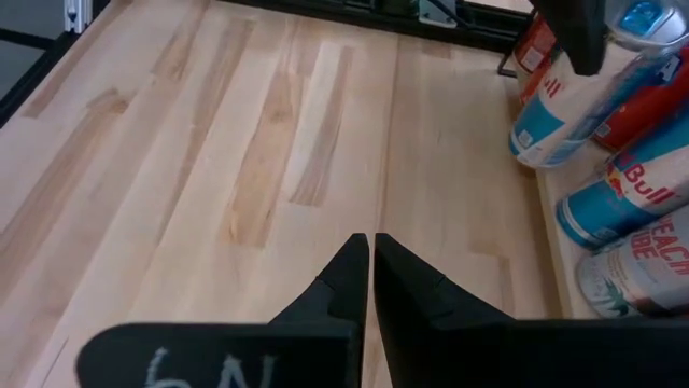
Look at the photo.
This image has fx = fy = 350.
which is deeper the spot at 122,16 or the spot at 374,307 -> spot at 122,16
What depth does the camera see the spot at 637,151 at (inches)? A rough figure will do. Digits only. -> 9
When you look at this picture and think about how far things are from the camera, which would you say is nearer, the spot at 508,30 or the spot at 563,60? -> spot at 563,60
